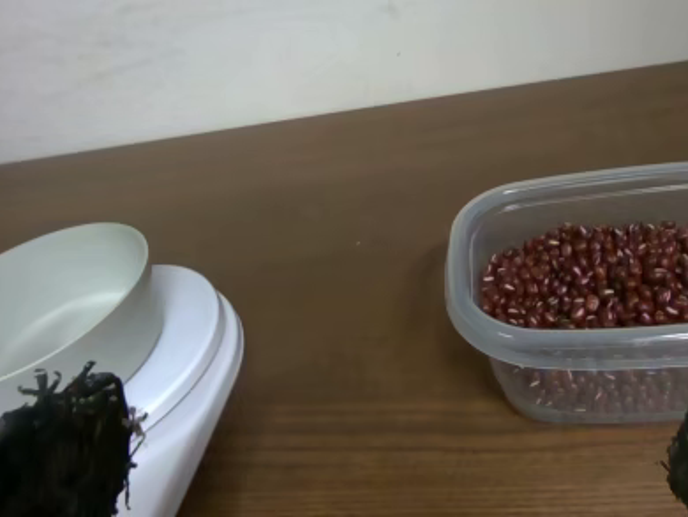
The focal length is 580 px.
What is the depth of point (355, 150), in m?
0.54
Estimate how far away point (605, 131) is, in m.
0.48
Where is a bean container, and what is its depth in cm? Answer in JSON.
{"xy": [618, 374], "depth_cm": 22.0}
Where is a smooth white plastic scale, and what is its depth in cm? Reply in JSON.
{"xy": [179, 387], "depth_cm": 27.7}
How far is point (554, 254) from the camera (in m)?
0.29
